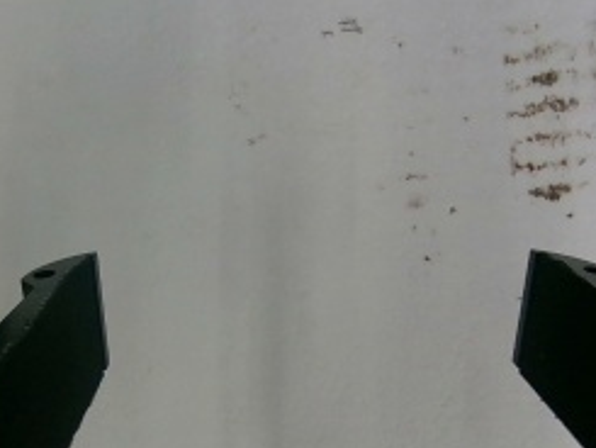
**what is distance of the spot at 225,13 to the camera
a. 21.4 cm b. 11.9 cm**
a

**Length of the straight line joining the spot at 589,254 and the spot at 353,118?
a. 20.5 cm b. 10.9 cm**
b

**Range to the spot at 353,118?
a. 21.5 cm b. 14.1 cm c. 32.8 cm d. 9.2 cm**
a

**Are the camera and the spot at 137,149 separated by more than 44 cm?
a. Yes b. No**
b

